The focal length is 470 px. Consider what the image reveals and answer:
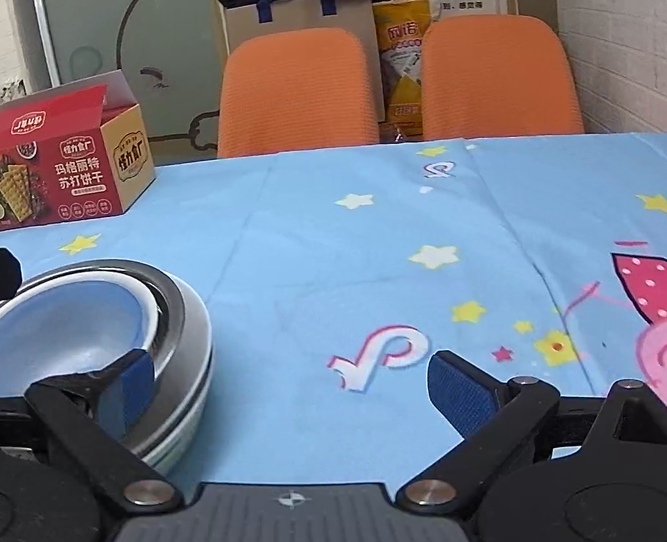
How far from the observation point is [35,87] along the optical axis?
1.526m

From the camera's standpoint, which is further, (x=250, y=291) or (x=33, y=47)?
(x=33, y=47)

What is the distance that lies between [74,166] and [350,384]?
41.7 cm

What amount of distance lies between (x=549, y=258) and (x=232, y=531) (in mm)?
334

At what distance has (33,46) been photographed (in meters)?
1.441

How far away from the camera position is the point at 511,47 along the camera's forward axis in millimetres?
923

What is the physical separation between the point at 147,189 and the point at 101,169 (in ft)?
0.316

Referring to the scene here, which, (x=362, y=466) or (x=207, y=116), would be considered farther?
(x=207, y=116)

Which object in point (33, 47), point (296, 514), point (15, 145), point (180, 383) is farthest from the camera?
point (33, 47)

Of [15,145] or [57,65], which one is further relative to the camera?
[57,65]

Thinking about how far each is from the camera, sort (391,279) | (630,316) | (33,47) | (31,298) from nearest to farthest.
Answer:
(31,298)
(630,316)
(391,279)
(33,47)

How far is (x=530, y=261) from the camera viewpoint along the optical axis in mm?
335

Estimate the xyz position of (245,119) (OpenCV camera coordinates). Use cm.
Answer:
(-19.2, -33.4, 101.1)

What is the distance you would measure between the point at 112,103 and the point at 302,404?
48.6 cm

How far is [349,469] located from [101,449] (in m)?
0.163

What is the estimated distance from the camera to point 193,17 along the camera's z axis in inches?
53.68

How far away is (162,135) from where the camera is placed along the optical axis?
1.593 metres

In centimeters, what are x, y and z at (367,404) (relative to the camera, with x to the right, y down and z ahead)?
(1.8, 6.9, 24.1)

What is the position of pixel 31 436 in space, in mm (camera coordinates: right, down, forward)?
(-56, 33, 74)

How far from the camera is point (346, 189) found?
49.3 cm

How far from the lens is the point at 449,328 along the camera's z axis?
287 mm

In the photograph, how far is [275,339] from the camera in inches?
11.68

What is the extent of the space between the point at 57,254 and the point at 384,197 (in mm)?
341
